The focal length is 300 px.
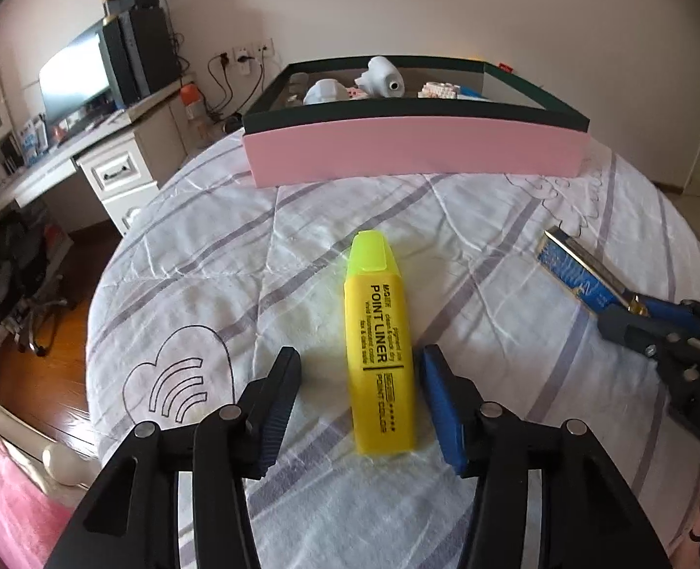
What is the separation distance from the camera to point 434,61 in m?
0.311

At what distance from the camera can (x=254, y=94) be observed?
104.6cm

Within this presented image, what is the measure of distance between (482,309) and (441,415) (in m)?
0.063

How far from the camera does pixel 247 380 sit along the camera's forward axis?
0.377ft

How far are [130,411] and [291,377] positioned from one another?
0.087 metres

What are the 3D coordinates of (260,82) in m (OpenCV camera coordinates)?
(-0.379, -0.838, 1.010)

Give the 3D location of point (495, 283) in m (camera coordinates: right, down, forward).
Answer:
(0.072, 0.000, 0.138)

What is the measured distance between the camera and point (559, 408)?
9.3 centimetres

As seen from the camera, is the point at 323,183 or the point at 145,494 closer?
the point at 145,494

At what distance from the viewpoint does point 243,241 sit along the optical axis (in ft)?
0.559

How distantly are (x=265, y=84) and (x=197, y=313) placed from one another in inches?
49.45

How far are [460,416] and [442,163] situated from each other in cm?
18.4

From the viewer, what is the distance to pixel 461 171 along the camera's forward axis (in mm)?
206

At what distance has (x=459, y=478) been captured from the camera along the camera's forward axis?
3.27 inches

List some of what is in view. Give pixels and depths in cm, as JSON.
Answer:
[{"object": "pink box", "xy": [413, 150], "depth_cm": 19.4}, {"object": "yellow highlighter", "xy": [379, 340], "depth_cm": 10.3}, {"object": "bed", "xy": [207, 258], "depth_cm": 16.3}]

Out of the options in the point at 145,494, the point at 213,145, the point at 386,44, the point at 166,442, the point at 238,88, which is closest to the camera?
the point at 145,494

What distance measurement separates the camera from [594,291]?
115mm

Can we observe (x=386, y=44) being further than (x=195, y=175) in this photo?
Yes
